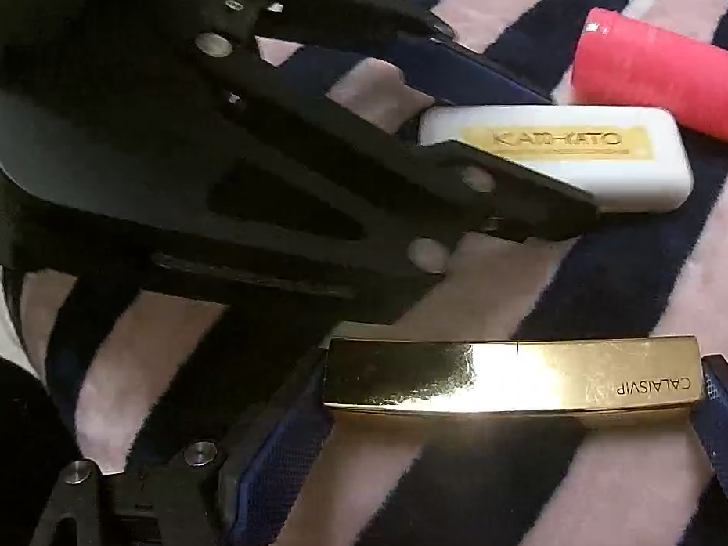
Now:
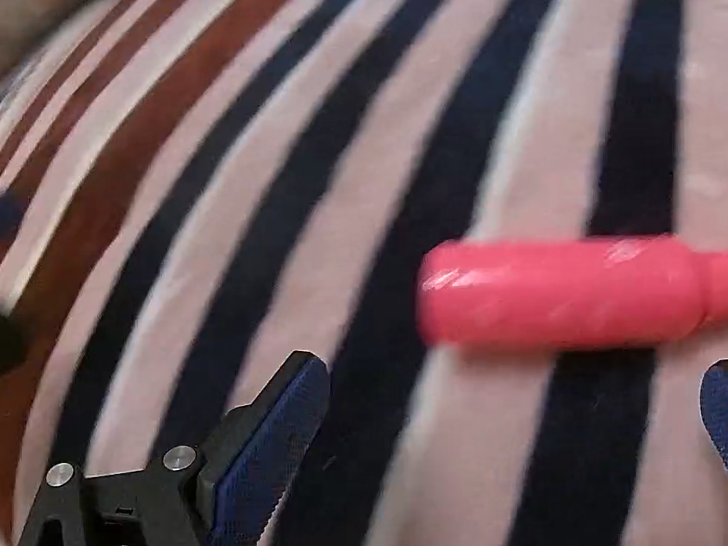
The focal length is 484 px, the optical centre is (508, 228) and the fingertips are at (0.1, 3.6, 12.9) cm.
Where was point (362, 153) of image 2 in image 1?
out of view
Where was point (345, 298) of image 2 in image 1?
[500, 29]
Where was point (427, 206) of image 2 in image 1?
out of view
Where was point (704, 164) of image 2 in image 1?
out of view
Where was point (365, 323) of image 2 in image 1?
[511, 51]
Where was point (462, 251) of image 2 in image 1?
[615, 18]
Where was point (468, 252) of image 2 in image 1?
[619, 20]
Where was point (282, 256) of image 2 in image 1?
out of view
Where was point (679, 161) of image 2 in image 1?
out of view
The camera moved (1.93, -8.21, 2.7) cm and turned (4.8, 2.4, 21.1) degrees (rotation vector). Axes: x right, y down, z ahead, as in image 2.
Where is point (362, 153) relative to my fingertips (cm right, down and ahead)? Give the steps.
In image 1: out of view, so can't triangulate
Estimated depth: about 20.0 cm
Right of the camera: about -6.3 cm
Down from the camera: about -3.2 cm
Offset = (right, down, depth) - fingertips = (-6.3, -3.2, 20.0) - (0.1, 3.6, 12.9) = (-6.4, -6.8, 7.1) cm
Between the fingers? no
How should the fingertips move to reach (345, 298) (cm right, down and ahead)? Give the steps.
In image 1: (500, 29)
Lens distortion: too large to triangulate
Estimated depth: about 16.4 cm
Right of the camera: about -5.8 cm
Down from the camera: about 2.5 cm
Offset = (right, down, depth) - fingertips = (-5.8, 2.5, 16.4) - (0.1, 3.6, 12.9) = (-5.9, -1.1, 3.5) cm
Between the fingers? no
